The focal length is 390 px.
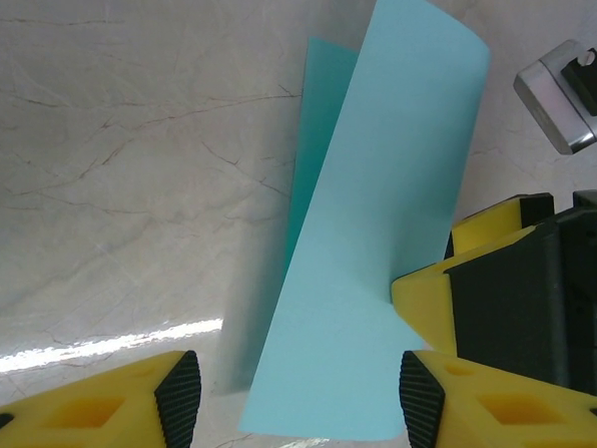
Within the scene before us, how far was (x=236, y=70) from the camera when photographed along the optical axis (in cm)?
15.4

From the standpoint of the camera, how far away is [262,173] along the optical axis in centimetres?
16.9

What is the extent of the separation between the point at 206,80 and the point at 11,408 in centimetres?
12.0

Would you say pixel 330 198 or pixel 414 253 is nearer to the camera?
pixel 330 198

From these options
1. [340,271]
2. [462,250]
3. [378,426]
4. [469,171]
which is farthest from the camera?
[469,171]

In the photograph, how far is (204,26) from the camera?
5.66 inches

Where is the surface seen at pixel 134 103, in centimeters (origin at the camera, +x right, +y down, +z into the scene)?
(-5.7, -4.2, 13.5)

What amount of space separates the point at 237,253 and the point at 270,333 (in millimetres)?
37

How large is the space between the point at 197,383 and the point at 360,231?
10.1cm

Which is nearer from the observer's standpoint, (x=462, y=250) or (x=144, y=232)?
(x=144, y=232)

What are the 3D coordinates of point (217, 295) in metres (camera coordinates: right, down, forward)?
(-0.034, 0.030, 0.167)

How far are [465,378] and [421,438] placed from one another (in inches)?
0.70

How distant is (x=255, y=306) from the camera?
17.9cm

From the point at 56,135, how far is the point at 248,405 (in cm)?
12.9

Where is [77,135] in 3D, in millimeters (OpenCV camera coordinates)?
(-72, -29, 127)

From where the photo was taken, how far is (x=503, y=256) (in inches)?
5.18

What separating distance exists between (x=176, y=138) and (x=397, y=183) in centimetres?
9.5

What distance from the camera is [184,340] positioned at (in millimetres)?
162

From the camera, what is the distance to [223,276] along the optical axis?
167mm

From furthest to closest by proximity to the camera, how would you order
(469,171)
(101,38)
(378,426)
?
(469,171) → (378,426) → (101,38)

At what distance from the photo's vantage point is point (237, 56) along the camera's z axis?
0.15m

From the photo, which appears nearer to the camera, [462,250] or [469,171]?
[462,250]

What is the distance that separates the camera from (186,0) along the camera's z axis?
138mm
